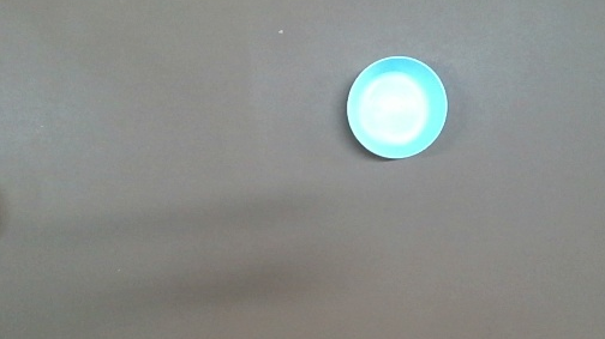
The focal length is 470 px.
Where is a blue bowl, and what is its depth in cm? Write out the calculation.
Pixel: (395, 102)
Opposite edges: (361, 143), (433, 71)
Size in pixels = sqrt((433 - 361)^2 + (143 - 71)^2) = 102 px
True size ≈ 12.3 cm
Distance = focal length * true size / size in pixels = 470 * 12.3 / 102 = 56.7 cm
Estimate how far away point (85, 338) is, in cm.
66.9
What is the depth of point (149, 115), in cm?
60.8
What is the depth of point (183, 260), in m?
0.644
